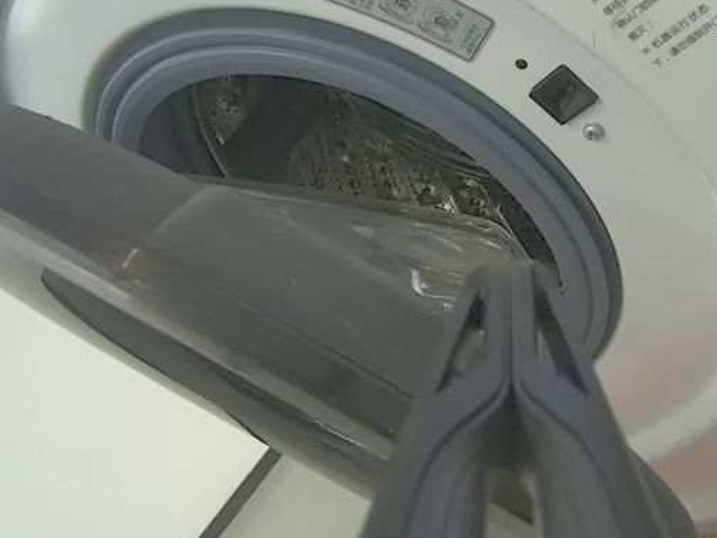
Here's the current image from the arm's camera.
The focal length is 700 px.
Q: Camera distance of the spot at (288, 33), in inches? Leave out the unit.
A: 11.5
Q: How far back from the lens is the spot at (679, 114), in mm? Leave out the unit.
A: 233
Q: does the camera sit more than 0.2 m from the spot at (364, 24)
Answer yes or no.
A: Yes
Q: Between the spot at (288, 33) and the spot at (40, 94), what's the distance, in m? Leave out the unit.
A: 0.181
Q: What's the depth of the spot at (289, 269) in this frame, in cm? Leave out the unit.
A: 16.5
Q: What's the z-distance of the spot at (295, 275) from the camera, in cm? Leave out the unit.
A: 16.5
